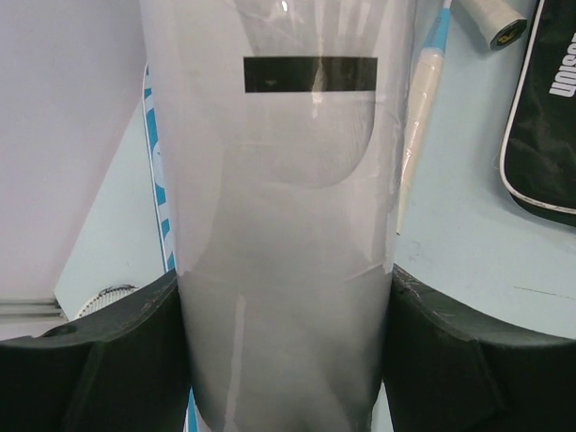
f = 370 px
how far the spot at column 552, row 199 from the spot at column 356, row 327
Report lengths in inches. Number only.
9.6
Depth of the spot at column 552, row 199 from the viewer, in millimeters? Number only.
257
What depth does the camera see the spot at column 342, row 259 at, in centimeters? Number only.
7.9
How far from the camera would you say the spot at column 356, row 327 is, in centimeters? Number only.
9.0
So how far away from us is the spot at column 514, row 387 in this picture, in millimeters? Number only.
54
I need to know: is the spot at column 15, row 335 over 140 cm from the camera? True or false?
false
